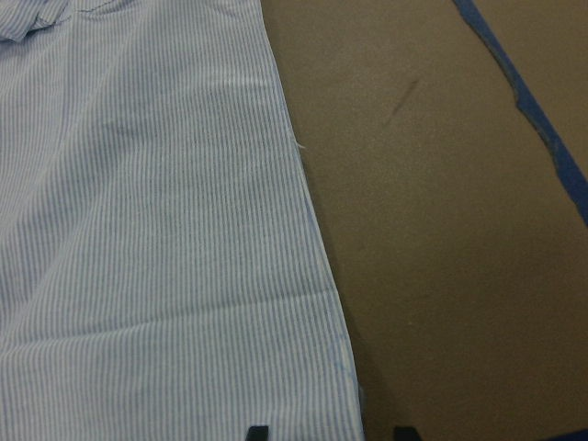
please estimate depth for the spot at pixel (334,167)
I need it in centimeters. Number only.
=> 21.3
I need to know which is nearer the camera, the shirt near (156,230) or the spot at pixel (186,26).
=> shirt near (156,230)
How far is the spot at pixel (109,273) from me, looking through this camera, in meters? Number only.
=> 0.211
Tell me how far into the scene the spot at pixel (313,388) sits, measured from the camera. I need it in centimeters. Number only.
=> 17.0
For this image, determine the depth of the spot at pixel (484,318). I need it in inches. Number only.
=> 6.7
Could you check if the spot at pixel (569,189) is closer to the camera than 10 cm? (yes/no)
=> no
